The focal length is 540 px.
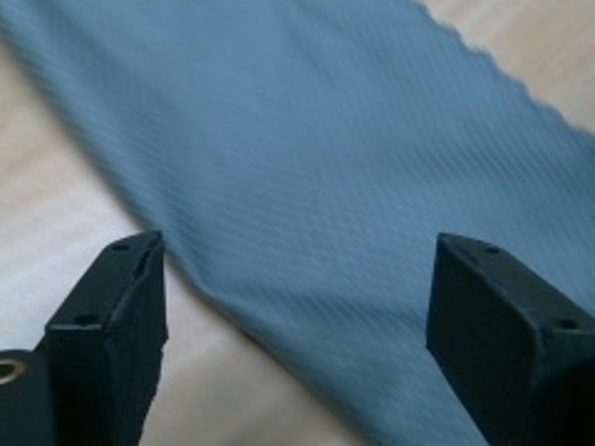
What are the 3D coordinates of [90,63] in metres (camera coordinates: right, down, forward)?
(-0.063, -0.048, 0.159)

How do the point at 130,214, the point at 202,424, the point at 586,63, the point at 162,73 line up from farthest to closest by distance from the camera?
the point at 586,63
the point at 162,73
the point at 130,214
the point at 202,424

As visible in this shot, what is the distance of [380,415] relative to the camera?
125 millimetres

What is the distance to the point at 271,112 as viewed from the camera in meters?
0.161

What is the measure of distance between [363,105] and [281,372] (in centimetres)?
8.5

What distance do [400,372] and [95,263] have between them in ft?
0.261

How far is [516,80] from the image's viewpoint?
7.09 inches

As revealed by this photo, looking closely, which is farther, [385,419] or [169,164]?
[169,164]

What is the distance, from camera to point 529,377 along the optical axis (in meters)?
0.071

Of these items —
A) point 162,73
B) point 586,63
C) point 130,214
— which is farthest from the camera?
point 586,63

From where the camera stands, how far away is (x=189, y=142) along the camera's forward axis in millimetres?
152

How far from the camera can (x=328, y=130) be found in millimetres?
161

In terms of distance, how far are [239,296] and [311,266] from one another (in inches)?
0.80

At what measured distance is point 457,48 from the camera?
0.601 feet

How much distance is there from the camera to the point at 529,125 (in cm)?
17.3

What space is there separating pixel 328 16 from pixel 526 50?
0.218 ft

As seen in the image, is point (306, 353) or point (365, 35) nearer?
point (306, 353)

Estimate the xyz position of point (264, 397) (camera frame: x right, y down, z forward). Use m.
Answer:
(-0.008, 0.041, 0.123)

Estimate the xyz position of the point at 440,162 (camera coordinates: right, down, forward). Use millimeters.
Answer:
(41, -17, 161)

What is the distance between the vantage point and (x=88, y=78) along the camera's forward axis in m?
0.157

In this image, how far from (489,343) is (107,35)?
0.470 ft

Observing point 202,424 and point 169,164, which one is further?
point 169,164

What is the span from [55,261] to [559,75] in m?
0.165
